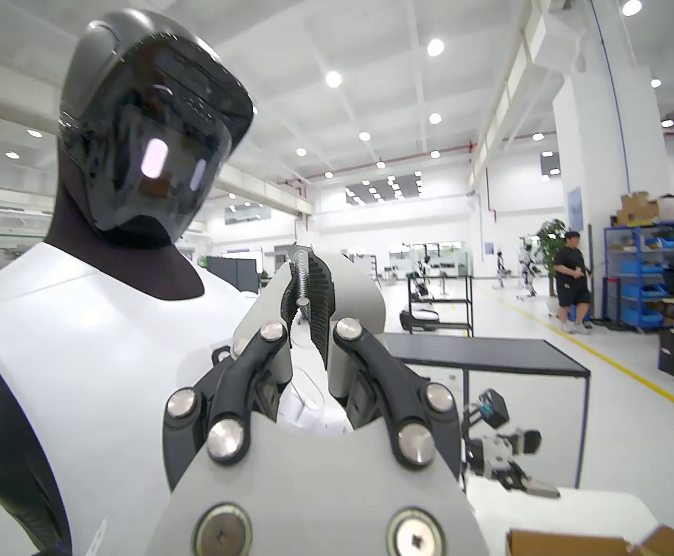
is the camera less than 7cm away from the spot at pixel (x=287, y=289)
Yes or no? No
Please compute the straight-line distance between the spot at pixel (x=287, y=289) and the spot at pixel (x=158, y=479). About 21.4cm
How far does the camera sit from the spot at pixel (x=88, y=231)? About 25.5cm
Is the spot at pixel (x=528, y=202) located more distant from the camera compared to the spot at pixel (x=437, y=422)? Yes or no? Yes
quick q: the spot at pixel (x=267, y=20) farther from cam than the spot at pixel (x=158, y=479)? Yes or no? Yes
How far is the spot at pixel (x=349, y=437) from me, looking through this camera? About 6.0cm
